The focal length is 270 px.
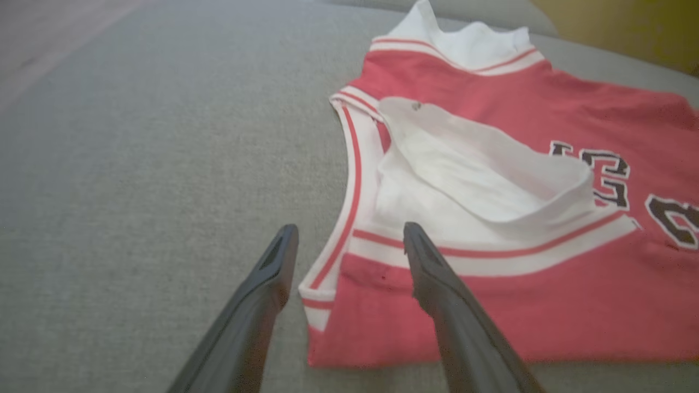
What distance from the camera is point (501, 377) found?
53 mm

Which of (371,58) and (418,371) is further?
(371,58)

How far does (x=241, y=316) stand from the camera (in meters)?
0.065

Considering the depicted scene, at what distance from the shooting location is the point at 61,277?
0.111m

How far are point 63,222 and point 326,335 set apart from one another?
0.139 metres

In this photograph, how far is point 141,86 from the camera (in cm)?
18.6

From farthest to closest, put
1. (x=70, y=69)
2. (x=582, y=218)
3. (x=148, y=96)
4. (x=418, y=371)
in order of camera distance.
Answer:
1. (x=70, y=69)
2. (x=148, y=96)
3. (x=582, y=218)
4. (x=418, y=371)

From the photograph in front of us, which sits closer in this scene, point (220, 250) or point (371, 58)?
point (220, 250)

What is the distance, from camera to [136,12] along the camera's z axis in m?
0.277

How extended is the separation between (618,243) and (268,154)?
199mm

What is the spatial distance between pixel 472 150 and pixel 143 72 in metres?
0.246

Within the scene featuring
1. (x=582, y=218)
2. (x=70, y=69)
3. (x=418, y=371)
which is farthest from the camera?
(x=70, y=69)

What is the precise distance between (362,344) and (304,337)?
2.7 cm

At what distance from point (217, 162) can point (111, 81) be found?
0.128 metres

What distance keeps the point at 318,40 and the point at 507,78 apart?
173 millimetres

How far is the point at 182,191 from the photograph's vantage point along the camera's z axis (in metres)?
0.140

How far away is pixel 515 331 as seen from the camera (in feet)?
0.382

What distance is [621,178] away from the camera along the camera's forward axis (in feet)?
0.610

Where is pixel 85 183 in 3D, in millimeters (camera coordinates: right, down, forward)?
(-141, -14, 136)

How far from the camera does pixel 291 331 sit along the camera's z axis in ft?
0.386

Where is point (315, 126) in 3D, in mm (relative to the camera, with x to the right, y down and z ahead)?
(-22, -54, 176)

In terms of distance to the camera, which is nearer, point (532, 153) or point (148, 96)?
point (532, 153)

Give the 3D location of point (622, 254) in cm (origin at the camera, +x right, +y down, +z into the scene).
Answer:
(14.5, 2.4, 13.5)
